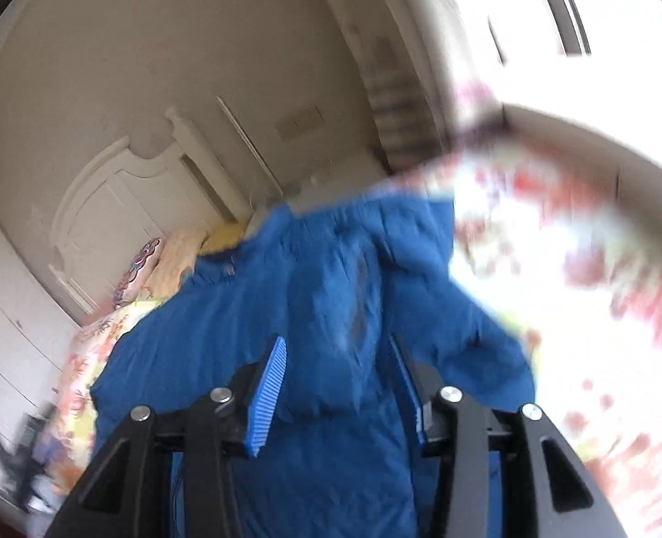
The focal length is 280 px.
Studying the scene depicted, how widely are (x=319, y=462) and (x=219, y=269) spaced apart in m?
0.312

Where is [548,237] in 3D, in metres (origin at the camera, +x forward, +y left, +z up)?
(0.174, -0.172, 0.025)

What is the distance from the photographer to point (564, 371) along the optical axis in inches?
4.30

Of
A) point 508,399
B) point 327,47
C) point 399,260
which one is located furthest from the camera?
point 327,47

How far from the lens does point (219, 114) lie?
0.867 metres

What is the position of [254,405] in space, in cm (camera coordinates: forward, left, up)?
(7.4, 2.3, -4.0)

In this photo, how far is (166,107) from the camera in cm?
81.5

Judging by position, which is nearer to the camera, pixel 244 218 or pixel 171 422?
pixel 171 422

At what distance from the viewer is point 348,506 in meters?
0.098

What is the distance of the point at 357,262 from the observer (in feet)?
0.631

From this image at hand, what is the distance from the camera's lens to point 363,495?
0.326 feet

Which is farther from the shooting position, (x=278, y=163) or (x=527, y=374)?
(x=278, y=163)

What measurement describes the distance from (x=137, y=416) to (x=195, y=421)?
0.068 feet

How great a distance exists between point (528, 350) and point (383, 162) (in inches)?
30.23

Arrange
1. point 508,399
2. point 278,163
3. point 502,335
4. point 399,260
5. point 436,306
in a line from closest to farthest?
point 508,399, point 502,335, point 436,306, point 399,260, point 278,163

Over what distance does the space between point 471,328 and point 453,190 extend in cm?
20.2

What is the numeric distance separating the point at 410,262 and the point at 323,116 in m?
0.915

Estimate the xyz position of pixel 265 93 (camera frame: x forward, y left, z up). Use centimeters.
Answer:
(84.1, 23.4, 61.6)

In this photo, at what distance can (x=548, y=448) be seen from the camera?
0.048m

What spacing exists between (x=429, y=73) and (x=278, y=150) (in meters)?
0.776

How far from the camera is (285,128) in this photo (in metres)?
0.927

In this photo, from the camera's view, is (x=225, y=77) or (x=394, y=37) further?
(x=225, y=77)

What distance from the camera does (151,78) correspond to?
0.730 m
